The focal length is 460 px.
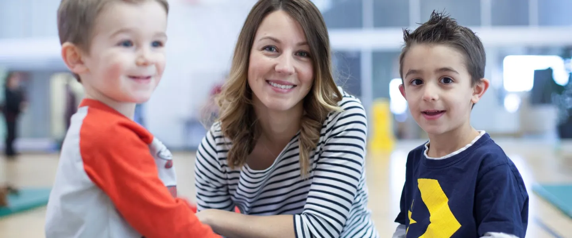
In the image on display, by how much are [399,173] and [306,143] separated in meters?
4.87

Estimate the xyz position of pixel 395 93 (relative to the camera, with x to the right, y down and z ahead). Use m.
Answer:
(2.78, -0.65, 11.54)

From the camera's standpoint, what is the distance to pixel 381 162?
25.5 ft

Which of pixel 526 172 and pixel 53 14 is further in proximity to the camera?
pixel 53 14

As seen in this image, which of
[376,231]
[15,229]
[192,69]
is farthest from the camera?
[192,69]

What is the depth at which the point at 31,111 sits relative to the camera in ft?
39.7

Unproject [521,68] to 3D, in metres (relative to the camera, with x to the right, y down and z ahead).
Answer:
(5.99, -1.30, 11.57)

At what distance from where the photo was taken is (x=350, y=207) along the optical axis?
1.63 meters

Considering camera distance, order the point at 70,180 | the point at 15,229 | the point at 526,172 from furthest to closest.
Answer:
1. the point at 526,172
2. the point at 15,229
3. the point at 70,180

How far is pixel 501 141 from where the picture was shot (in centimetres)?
1135

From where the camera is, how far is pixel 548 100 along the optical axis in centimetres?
1137

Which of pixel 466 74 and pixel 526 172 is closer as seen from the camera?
pixel 466 74

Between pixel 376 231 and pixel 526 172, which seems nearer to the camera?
pixel 376 231

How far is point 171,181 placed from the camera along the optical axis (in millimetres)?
1256

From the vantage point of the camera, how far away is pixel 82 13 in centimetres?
108

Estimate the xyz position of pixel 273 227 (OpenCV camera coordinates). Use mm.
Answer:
(-41, 369, 1539)

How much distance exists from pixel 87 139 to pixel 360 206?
1119mm

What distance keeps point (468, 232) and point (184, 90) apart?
10.1 meters

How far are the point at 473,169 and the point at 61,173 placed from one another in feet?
3.45

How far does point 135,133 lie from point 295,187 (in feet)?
2.61

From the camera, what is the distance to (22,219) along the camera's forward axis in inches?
167

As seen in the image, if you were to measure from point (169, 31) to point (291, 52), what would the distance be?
9.60m

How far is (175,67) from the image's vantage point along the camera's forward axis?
35.5 ft
